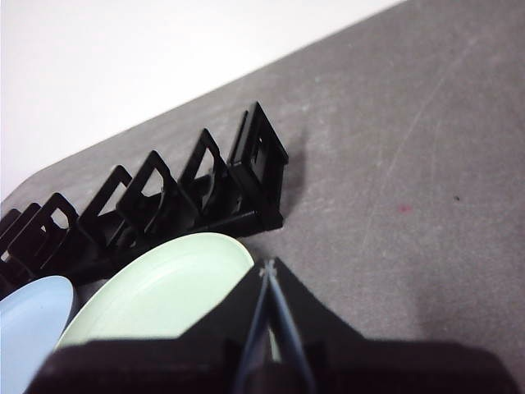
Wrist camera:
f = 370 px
In a top-bottom mirrored copy of this photo, which side shows the black plate rack near <146, 217>, right or left?

left

Dragging the pale green plate near <156, 299> to the left in the image: toward the centre or away from the centre?

away from the centre

If this photo were rotated 90 degrees clockwise, would the pale green plate near <156, 299> end up nearer the bottom or top?

top

